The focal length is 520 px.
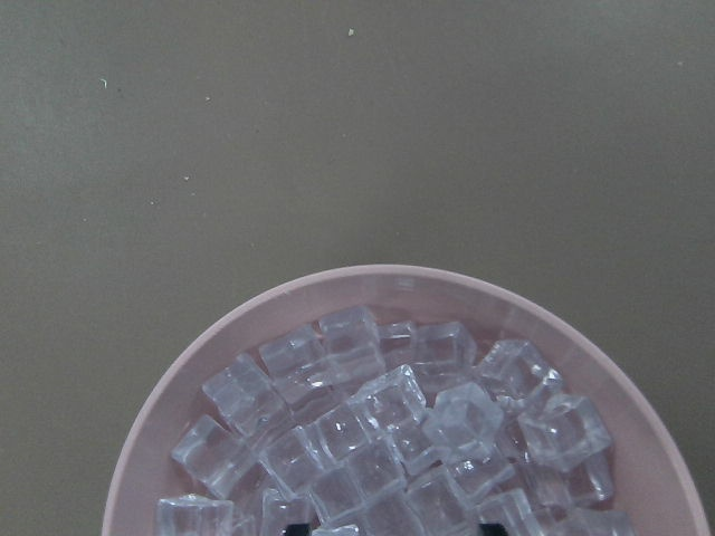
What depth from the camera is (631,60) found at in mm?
273

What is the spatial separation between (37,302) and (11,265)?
0.029m

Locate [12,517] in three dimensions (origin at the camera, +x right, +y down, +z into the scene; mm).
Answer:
(-194, 139, 290)

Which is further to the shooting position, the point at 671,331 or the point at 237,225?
the point at 237,225

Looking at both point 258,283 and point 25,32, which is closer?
point 258,283

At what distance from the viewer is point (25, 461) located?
0.293m

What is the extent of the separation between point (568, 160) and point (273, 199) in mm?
160

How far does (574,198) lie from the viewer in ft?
0.881

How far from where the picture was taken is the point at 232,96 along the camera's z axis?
0.304 m

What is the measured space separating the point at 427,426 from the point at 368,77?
19.2cm

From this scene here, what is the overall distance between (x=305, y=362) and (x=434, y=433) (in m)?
0.060

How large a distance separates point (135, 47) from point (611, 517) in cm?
34.8

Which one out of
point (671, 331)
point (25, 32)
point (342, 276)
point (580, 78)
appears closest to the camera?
point (342, 276)

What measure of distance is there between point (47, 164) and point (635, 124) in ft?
1.103

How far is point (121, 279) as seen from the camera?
299mm

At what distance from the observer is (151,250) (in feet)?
0.980

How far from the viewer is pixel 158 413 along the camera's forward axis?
0.187 m

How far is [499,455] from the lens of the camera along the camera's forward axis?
0.208 m

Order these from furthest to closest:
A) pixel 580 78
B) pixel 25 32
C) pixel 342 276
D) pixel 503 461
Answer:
1. pixel 25 32
2. pixel 580 78
3. pixel 503 461
4. pixel 342 276

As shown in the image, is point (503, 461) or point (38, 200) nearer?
point (503, 461)

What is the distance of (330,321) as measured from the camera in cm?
21.7

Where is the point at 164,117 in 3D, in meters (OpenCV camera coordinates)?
(-0.115, -0.091, 0.308)

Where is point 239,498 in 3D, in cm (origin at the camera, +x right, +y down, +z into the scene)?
(-4.8, 9.3, 21.3)
